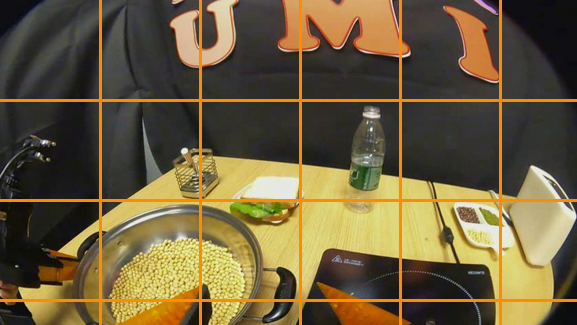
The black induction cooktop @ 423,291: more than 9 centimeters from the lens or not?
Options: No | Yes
Yes
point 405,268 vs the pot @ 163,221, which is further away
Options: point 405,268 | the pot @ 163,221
the pot @ 163,221
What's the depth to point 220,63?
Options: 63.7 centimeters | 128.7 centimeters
63.7 centimeters
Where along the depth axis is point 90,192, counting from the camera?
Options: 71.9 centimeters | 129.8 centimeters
71.9 centimeters
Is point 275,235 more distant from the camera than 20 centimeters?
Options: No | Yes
Yes
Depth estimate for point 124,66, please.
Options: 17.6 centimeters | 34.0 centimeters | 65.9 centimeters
65.9 centimeters
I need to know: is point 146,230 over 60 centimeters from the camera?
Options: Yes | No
No
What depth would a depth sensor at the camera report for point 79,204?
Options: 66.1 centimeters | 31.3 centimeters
66.1 centimeters
